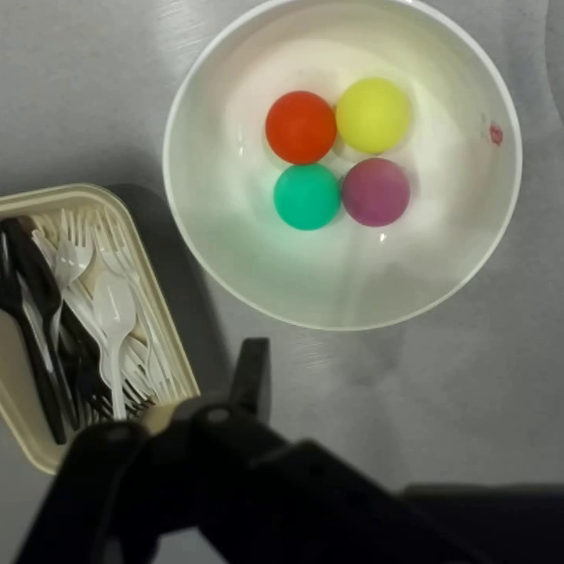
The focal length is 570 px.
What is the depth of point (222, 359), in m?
0.448
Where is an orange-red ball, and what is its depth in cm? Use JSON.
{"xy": [299, 116], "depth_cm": 30.9}
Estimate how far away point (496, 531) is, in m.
0.087
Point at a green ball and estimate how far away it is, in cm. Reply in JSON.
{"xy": [306, 189], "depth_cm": 32.7}
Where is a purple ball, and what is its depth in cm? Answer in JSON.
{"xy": [376, 182], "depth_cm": 32.3}
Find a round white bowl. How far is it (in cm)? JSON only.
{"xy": [348, 276], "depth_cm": 35.6}
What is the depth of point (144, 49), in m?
0.340
